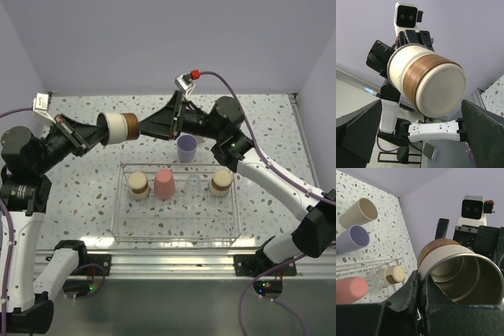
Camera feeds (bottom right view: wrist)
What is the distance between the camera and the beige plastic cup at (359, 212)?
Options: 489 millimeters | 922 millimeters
489 millimeters
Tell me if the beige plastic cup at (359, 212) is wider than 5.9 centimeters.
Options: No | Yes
Yes
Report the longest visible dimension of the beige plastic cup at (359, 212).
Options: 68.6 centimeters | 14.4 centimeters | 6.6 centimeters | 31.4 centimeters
14.4 centimeters
